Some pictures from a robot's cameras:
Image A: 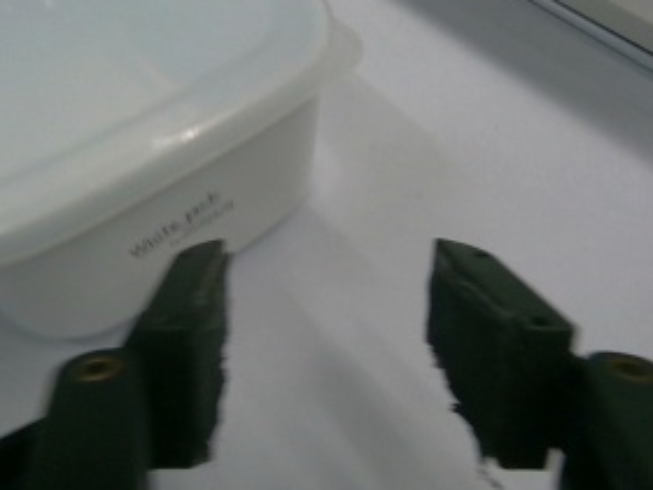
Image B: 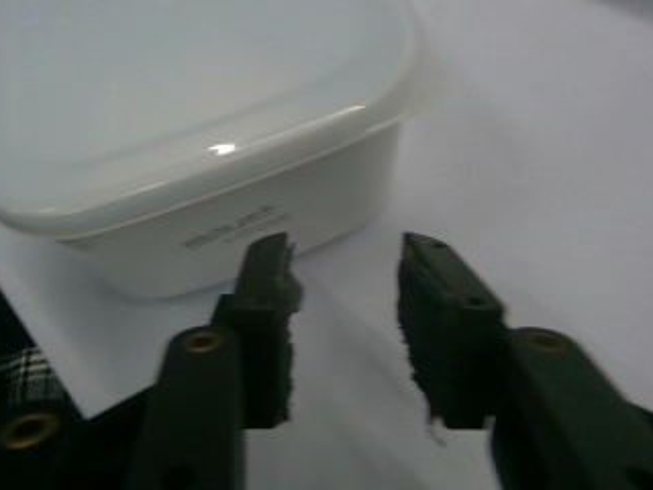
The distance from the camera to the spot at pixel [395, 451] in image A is 0.135 metres.
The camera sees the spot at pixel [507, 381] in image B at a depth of 0.067 metres.
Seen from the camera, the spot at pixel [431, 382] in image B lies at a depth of 0.080 metres.
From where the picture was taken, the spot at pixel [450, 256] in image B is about 0.090 metres away.
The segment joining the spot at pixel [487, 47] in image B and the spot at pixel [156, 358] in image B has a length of 0.180 metres.
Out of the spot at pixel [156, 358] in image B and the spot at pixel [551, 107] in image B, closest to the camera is the spot at pixel [156, 358] in image B.
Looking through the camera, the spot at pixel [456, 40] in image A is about 0.219 metres away.
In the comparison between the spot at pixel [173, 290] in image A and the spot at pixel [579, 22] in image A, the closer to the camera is the spot at pixel [173, 290] in image A.
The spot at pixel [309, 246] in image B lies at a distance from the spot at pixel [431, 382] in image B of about 0.080 metres.
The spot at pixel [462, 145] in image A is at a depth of 0.190 metres.
